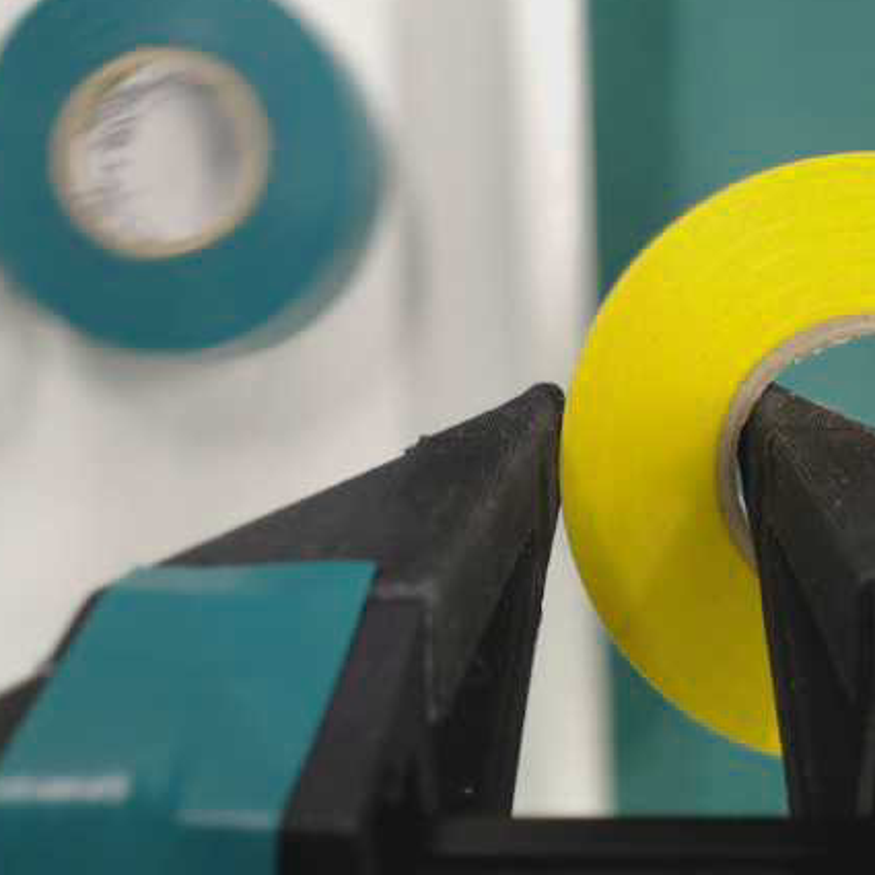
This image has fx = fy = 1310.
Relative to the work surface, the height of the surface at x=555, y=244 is 3.8 cm.
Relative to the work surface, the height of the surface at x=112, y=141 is 1.6 cm.
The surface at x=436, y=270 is 0.0 cm above the work surface.
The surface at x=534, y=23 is 3.9 cm above the work surface.
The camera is 24.1 cm above the work surface.
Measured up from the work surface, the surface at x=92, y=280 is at 1.8 cm.
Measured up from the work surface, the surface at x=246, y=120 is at 1.9 cm.
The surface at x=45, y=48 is 1.8 cm above the work surface.
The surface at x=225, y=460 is 0.0 cm above the work surface.
